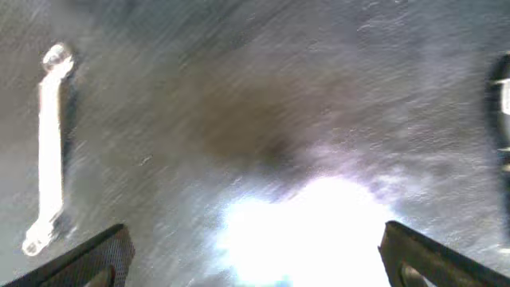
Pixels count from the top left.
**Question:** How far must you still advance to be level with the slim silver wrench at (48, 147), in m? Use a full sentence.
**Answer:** Ignoring sideways offset, the slim silver wrench at (48, 147) is ahead of the fingertips along the tool axis by 0.146 m.

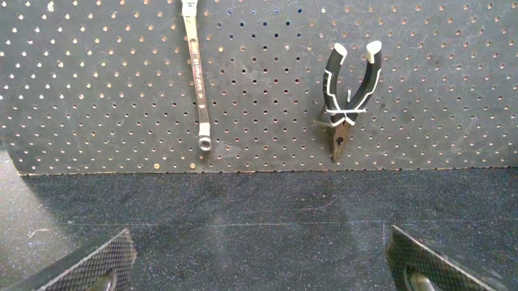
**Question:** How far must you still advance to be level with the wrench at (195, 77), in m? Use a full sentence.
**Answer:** Ignoring sideways offset, the wrench at (195, 77) is ahead of the fingertips along the tool axis by 0.234 m.

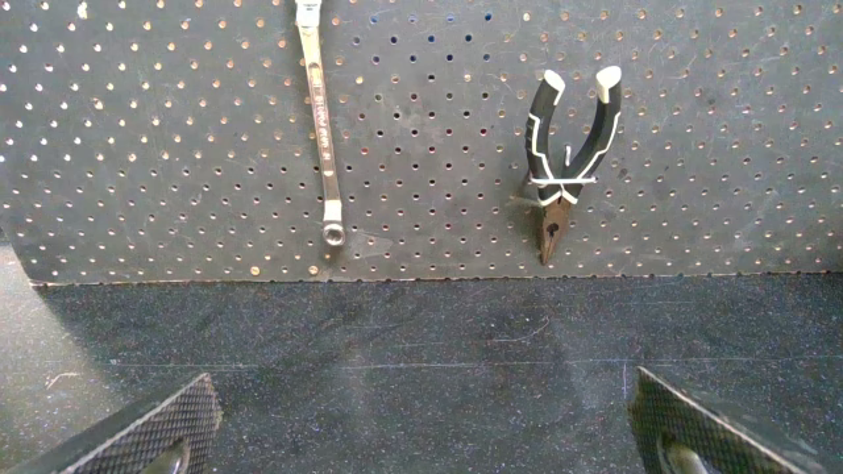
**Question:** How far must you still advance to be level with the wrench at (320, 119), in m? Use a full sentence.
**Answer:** Ignoring sideways offset, the wrench at (320, 119) is ahead of the fingertips along the tool axis by 0.233 m.

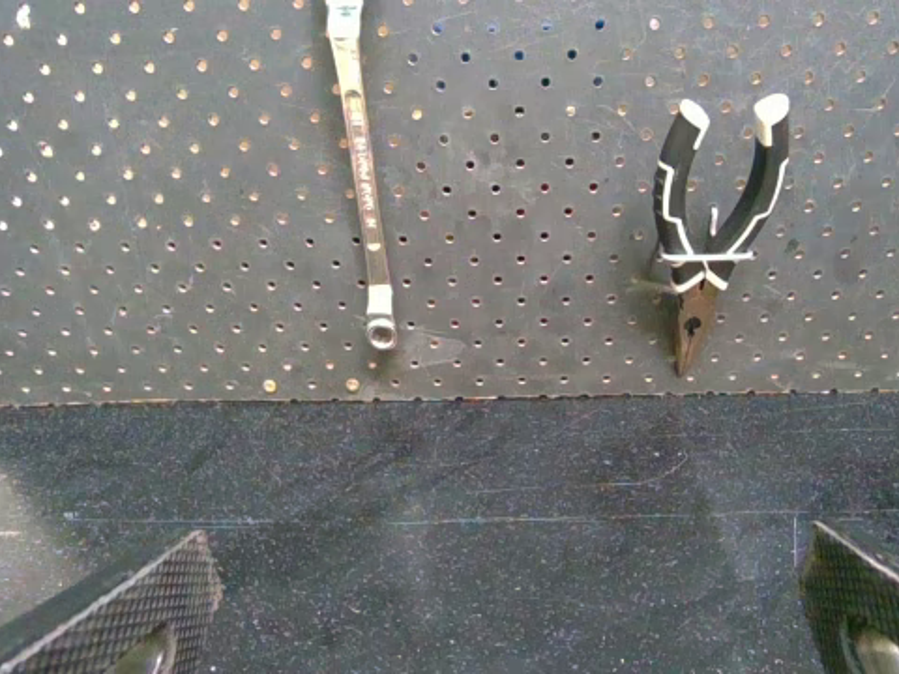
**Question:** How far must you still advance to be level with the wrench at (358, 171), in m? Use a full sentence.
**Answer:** Ignoring sideways offset, the wrench at (358, 171) is ahead of the fingertips along the tool axis by 0.233 m.

